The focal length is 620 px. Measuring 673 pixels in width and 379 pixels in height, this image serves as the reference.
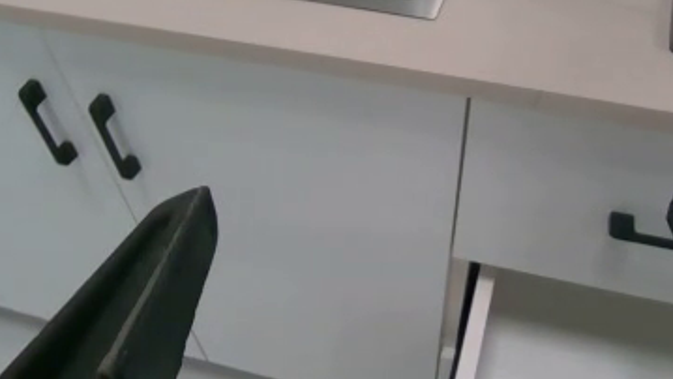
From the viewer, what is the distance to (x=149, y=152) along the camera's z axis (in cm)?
60.3

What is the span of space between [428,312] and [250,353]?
0.33 metres

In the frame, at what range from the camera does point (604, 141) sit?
0.42 metres

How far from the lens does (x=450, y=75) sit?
1.338ft

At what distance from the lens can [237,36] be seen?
449 mm

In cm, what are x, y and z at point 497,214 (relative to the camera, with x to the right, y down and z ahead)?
(13.8, 2.2, 51.4)

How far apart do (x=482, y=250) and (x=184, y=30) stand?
310 millimetres

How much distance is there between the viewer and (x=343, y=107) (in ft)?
1.56

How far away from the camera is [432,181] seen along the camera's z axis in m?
0.51

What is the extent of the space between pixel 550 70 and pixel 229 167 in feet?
1.00

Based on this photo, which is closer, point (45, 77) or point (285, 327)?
point (45, 77)

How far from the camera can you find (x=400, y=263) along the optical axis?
0.61 metres

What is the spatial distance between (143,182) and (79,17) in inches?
8.00

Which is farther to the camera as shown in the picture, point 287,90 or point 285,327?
point 285,327

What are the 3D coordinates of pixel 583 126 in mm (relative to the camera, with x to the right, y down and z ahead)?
(172, -44, 414)

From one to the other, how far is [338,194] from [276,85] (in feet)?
0.40

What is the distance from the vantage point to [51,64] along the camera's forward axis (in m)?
0.56

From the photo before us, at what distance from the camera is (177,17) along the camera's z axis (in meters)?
0.47

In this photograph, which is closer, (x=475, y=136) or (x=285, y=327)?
(x=475, y=136)

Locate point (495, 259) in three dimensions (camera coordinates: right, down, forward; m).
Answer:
(0.149, 0.065, 0.558)

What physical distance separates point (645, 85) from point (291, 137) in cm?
27.7
